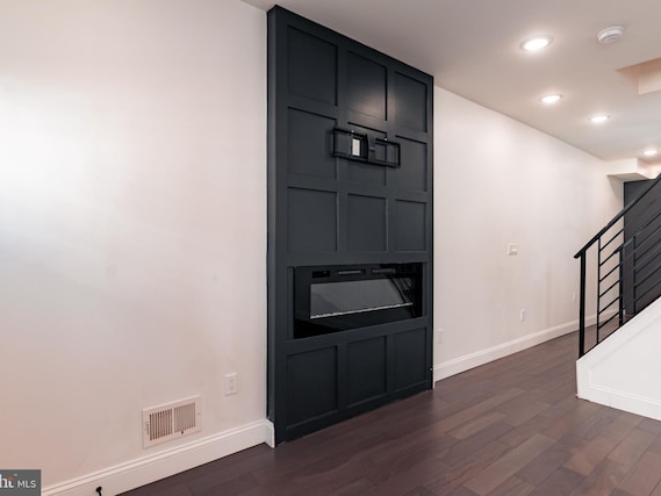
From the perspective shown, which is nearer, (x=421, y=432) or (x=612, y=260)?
(x=421, y=432)

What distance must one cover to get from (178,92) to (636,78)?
4056 mm

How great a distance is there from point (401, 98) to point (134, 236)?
2317 mm

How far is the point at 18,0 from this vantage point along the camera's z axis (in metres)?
1.71

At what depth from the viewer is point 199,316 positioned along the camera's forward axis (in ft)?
7.30

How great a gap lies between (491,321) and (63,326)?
390cm

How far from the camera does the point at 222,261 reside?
7.57 ft

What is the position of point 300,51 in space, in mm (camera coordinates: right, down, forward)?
(-199, -1298, 2517)

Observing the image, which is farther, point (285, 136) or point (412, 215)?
point (412, 215)

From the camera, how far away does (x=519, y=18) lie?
2476mm

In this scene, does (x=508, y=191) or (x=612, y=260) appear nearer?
(x=508, y=191)

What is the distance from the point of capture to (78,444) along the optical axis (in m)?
1.85

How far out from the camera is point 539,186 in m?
4.93

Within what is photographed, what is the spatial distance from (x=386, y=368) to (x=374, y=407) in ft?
0.99

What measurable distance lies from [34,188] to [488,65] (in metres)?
3.26

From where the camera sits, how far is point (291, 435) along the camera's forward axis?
8.05 feet

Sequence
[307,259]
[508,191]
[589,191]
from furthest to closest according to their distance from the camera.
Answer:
[589,191] > [508,191] > [307,259]

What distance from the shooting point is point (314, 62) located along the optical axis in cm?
258

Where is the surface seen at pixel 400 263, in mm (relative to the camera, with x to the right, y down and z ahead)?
(578, 125, 3148)

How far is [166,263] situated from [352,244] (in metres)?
1.28

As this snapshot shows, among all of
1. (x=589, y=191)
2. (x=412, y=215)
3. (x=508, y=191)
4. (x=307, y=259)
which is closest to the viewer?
(x=307, y=259)

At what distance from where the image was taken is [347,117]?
9.05 feet

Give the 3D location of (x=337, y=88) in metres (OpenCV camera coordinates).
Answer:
(0.05, -1.12, 2.69)
